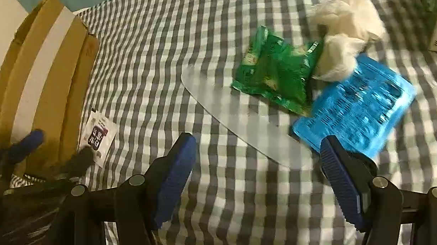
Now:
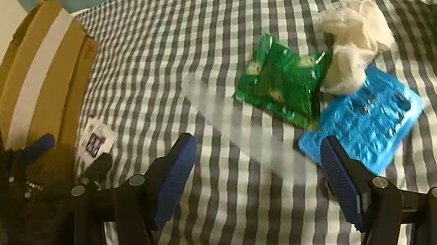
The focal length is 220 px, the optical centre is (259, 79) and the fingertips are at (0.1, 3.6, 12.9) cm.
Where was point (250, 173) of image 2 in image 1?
[248, 160]
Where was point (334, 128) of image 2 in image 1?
[328, 114]
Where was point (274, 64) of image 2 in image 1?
[270, 55]
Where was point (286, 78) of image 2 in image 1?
[280, 68]
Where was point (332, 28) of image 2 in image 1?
[325, 20]
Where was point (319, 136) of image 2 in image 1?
[313, 121]
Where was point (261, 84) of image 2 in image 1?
[257, 73]
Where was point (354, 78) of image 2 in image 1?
[344, 66]
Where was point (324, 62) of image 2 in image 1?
[317, 51]
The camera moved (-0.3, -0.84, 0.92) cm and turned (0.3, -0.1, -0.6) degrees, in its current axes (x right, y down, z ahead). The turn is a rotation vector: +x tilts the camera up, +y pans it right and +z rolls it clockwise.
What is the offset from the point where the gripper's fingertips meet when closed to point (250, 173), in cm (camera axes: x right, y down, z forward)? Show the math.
In image 1: (248, 160)
Lens distortion: too large to triangulate
Estimated depth ≈ 17.0 cm
Right of the camera ≈ -0.7 cm
Down from the camera ≈ 7.8 cm
From the fingertips = (right, down, depth) − fingertips = (-0.7, 7.8, 17.0) − (0.1, 3.6, 12.9) = (-0.8, 4.2, 4.1) cm
Would the fingertips close on that exact spot? no
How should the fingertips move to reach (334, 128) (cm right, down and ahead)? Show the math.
In image 1: (328, 114)
Lens distortion: too large to triangulate
Estimated depth ≈ 16.1 cm
Right of the camera ≈ 5.9 cm
Down from the camera ≈ 3.8 cm
From the fingertips = (right, down, depth) − fingertips = (5.9, 3.8, 16.1) − (0.1, 3.6, 12.9) = (5.8, 0.2, 3.2) cm
Would the fingertips close on that exact spot? no
